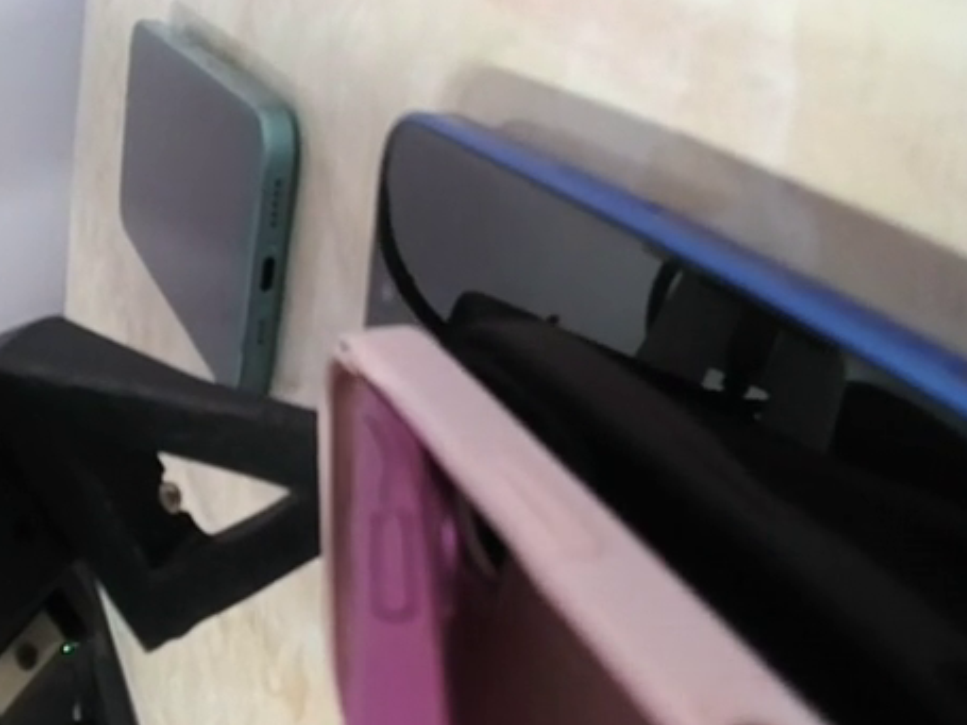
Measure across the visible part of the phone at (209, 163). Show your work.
Real span ~ 7.4 cm
Opposite edges: (195, 347), (218, 56)
Span in pixels = sqrt((218 - 195)**2 + (347 - 56)**2) = 292 px
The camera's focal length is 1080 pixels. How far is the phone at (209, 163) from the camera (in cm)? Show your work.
Depth = focal length * real span / span in pixels = 1080 * 7.4 / 292 = 27.4 cm
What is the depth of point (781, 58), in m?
0.099
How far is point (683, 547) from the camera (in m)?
0.100
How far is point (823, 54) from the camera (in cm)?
9.4
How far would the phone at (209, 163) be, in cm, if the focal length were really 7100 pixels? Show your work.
Depth = focal length * real span / span in pixels = 7100 * 7.4 / 292 = 179.9 cm
